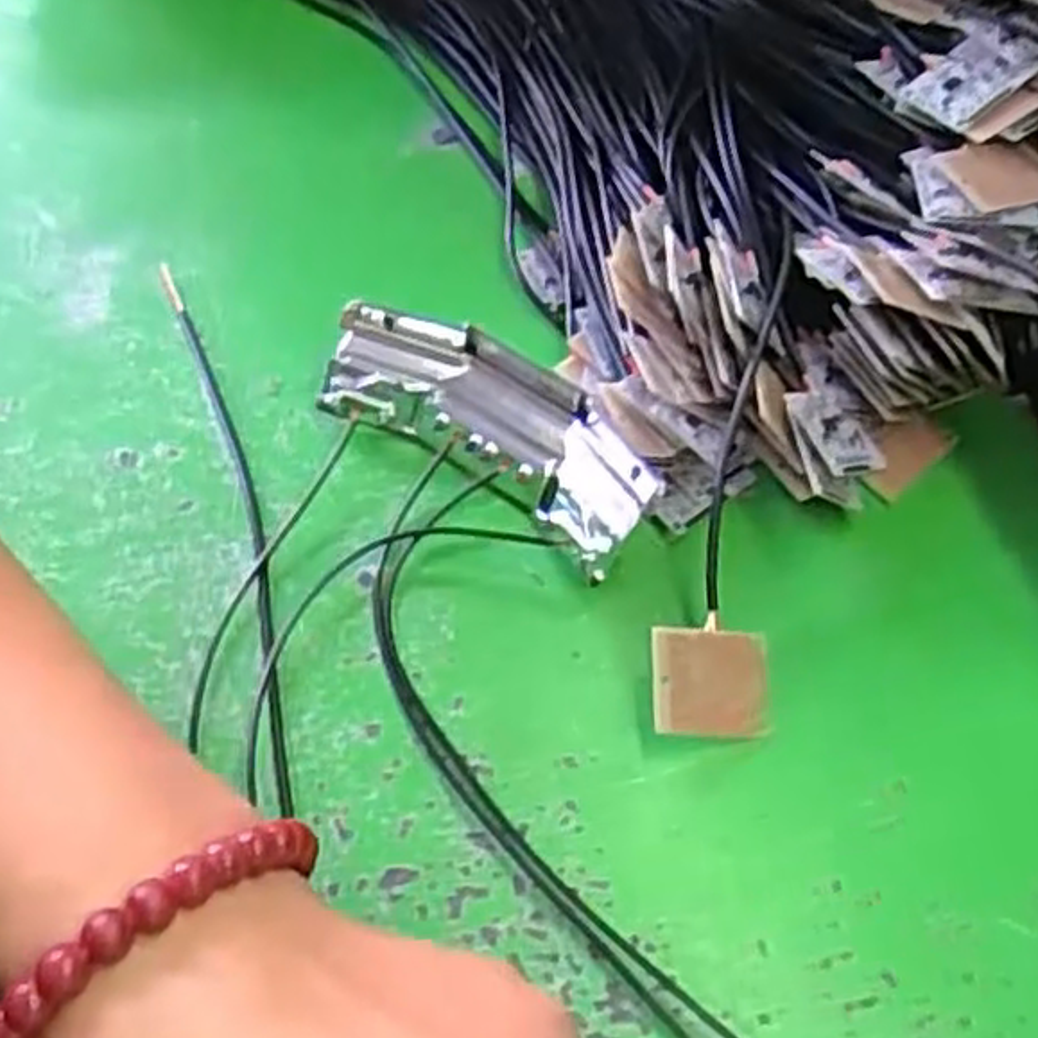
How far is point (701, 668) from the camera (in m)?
0.30
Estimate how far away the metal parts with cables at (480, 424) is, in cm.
33.1
